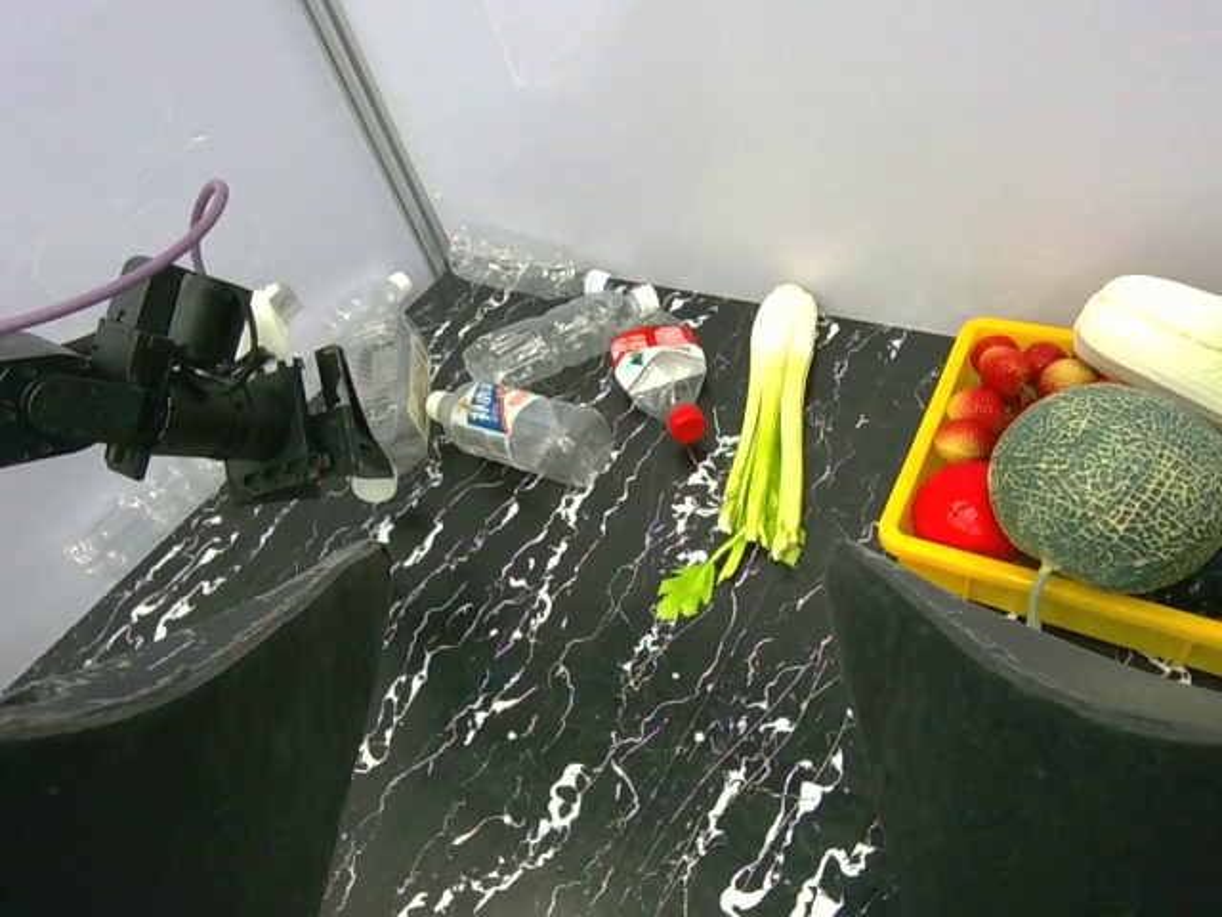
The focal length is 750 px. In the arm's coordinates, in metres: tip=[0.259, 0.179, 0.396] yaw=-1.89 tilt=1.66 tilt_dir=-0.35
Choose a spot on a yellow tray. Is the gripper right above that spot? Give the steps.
Yellow tray: at (1152, 629)
Where the gripper would land: below the picture
Error right in the picture: about 0.243 m
Error up in the picture: about 0.148 m
Picture right, in the arm's axes = (cos(yaw), sin(yaw)) = (cos(-1.89), sin(-1.89)) = (-0.314, -0.949)
Picture up, in the arm's axes = (-sin(yaw), cos(yaw)) = (0.949, -0.314)
Move = error right * picture right + error up * picture up = 0.243 * (-0.314, -0.949) + 0.148 * (0.949, -0.314) = (0.064, -0.277) m
New position = tip + move = (0.259, 0.179) + (0.064, -0.277) = (0.323, -0.098) m
Distance to move = sqrt(0.064^2 + (-0.277)^2) = 0.284 m
Lined up (within 0.02 m)? 0.284 >= 0.02, so no
